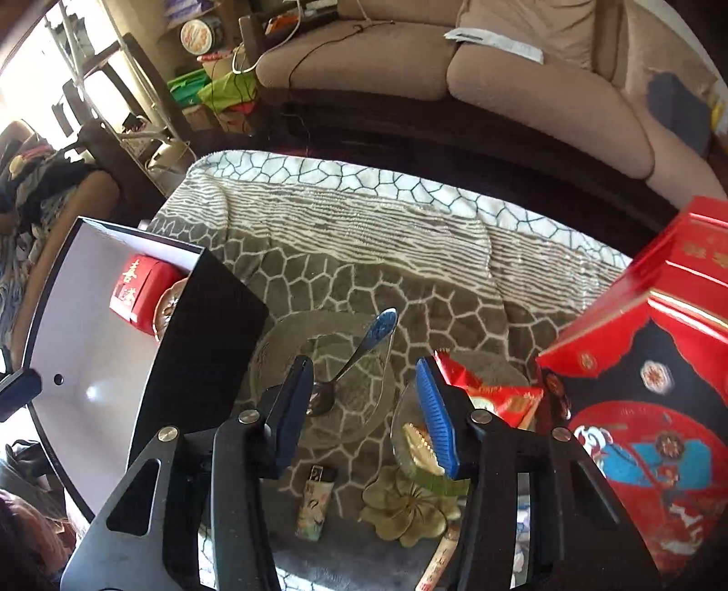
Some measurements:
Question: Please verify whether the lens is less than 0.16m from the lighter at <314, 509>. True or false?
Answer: false

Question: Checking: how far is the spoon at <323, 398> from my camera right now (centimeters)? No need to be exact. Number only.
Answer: 25

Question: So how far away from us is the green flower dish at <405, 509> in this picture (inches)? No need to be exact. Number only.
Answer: 8

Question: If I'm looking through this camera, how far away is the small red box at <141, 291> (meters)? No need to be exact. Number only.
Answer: 0.22

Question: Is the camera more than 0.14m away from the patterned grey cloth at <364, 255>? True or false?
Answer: true

